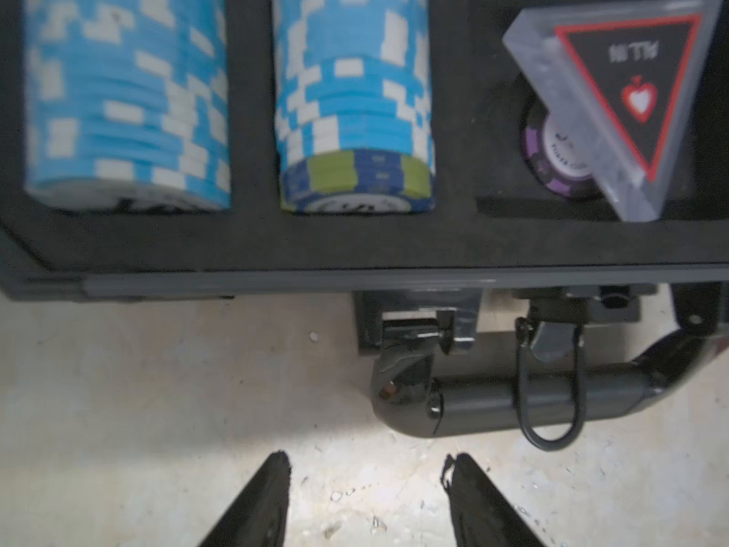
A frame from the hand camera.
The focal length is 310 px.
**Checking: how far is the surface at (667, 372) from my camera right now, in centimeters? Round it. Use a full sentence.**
The surface at (667, 372) appears at a camera distance of 12 centimeters.

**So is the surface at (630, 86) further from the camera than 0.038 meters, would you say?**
Yes.

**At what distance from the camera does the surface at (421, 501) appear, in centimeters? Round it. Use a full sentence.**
The camera is separated from the surface at (421, 501) by 13 centimeters.

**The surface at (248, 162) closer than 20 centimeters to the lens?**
Yes.

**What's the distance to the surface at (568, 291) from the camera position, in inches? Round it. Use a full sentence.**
The camera sees the surface at (568, 291) at a depth of 4 inches.

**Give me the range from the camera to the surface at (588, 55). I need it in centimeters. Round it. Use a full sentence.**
In camera coordinates, the surface at (588, 55) has a depth of 9 centimeters.

